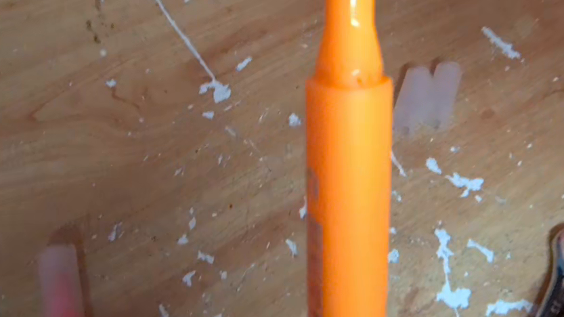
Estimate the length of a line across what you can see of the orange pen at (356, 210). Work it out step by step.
Real size ≈ 1.4 cm
Opposite edges: (308, 210), (388, 211)
Size in pixels = √((388 - 308)² + (211 - 210)²) = 80 px
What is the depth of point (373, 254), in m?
0.08
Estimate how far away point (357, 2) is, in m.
0.07
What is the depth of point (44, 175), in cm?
22.6
